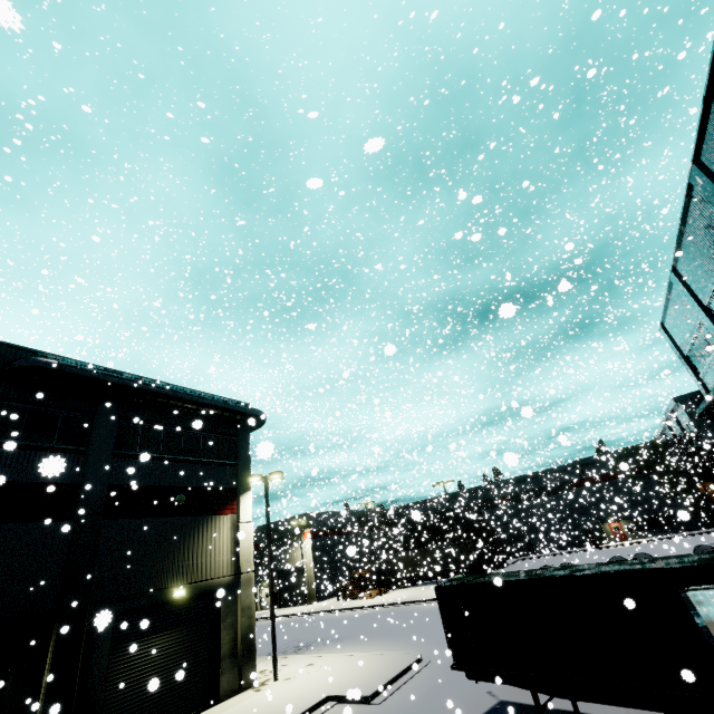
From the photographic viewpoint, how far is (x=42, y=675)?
481 inches

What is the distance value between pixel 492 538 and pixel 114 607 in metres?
44.8

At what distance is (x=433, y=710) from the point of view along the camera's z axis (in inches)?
480

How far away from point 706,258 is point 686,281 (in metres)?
3.48

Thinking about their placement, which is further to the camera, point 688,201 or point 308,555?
point 308,555

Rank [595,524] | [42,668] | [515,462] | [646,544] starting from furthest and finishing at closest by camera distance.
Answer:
[595,524], [646,544], [42,668], [515,462]

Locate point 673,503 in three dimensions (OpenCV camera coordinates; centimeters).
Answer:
(4048, 1877, 4569)

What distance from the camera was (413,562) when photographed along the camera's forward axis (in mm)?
47062

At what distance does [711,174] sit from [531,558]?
53.2 metres

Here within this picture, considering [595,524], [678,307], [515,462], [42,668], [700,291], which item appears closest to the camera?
[515,462]

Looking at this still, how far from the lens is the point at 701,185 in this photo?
1300 centimetres

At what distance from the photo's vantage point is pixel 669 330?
24.4 m

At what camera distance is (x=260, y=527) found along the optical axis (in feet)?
181

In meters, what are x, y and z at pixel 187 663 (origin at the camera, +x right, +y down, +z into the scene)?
(-7.60, 13.78, 16.06)

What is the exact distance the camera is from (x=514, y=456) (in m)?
3.30

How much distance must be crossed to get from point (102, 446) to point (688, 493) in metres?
62.0

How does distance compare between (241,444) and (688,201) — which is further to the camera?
(241,444)

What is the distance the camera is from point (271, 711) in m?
14.0

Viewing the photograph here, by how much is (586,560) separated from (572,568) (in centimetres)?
3808

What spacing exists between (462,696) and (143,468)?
16.5 m

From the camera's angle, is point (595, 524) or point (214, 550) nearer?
point (214, 550)

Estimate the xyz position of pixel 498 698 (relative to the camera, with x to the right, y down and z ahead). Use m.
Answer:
(4.77, 11.57, 12.08)

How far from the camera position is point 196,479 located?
1955 centimetres
